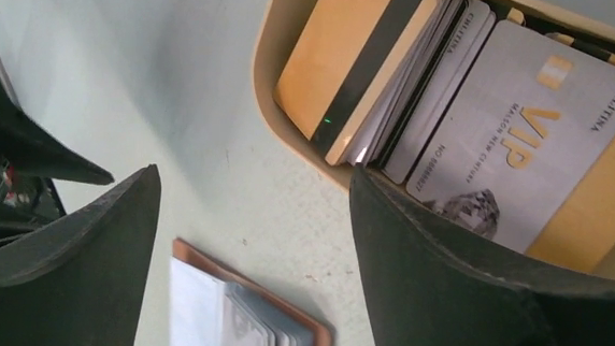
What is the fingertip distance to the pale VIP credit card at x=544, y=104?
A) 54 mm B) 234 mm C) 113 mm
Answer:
C)
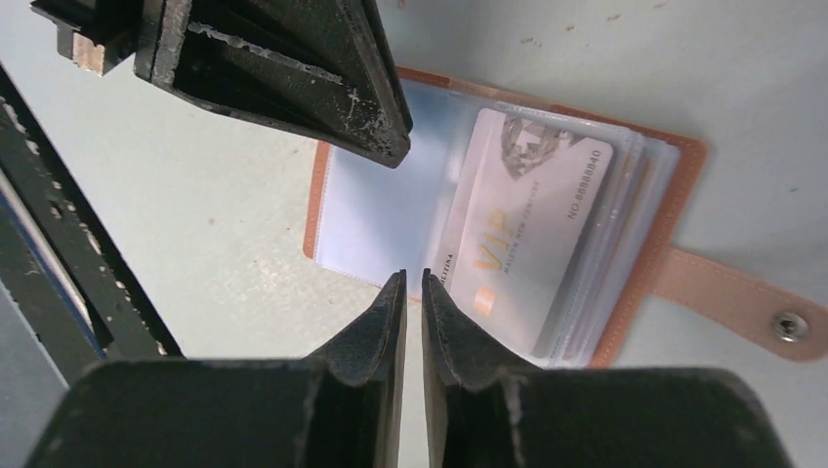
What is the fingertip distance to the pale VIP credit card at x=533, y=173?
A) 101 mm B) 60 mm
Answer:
B)
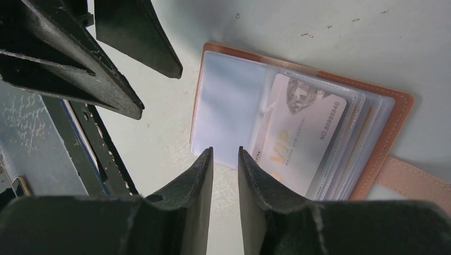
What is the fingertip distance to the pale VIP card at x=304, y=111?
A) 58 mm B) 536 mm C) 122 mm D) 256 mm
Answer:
A)
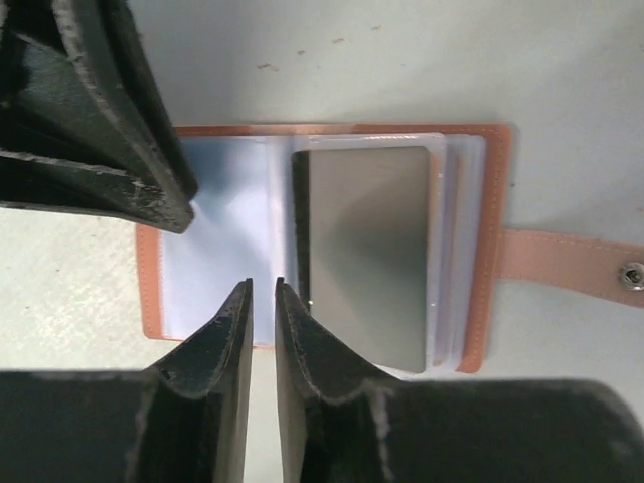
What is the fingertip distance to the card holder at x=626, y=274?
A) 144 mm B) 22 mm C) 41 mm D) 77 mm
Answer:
A)
